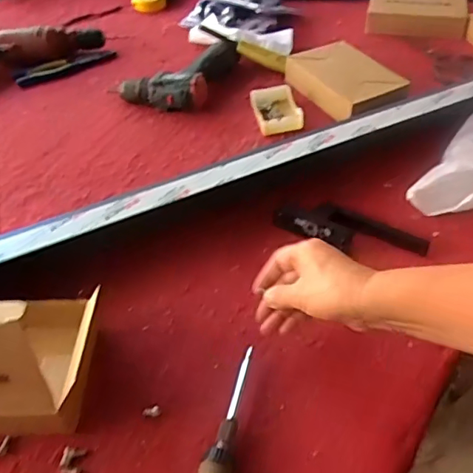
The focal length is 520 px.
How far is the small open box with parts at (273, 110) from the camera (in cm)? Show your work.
Endpoints: (255, 118), (302, 109)
Actual span ≈ 7.6 cm
Apparent span = √((302 - 255)² + (118 - 109)²) = 48 px
Depth = focal length · actual span / apparent span = 520 · 7.6 / 48 = 82.3 cm
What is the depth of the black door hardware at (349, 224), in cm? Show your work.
Endpoints: (285, 206), (425, 256)
Actual span ≈ 17.9 cm
Apparent span = √((425 - 285)² + (256 - 206)²) = 149 px
Depth = focal length · actual span / apparent span = 520 · 17.9 / 149 = 62.5 cm
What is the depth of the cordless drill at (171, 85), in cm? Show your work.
Endpoints: (127, 102), (239, 55)
Actual span ≈ 21.5 cm
Apparent span = √((239 - 127)² + (102 - 55)²) = 121 px
Depth = focal length · actual span / apparent span = 520 · 21.5 / 121 = 92.4 cm
